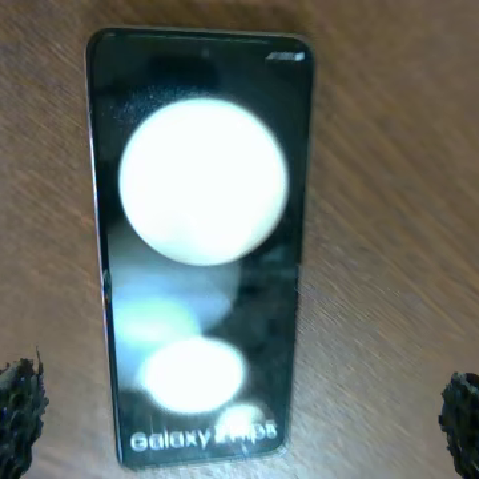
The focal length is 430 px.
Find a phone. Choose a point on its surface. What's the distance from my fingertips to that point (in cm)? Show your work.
Where the fingertips would meet: pixel (248, 393), depth ≈ 9.5 cm
Phone: pixel (200, 93), depth ≈ 13.9 cm
Forward = object depth - fingertip depth = 13.9 - 9.5 = 4.4 cm
Right of the fingertips ≈ -1.6 cm
Down from the fingertips ≈ -8.1 cm
Distance = √(forward² + right² + down²) = √(4.4² + (-1.6)² + (-8.1)²) = 9.4 cm
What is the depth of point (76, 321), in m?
0.163
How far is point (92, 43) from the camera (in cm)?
13.1
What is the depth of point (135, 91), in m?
0.136
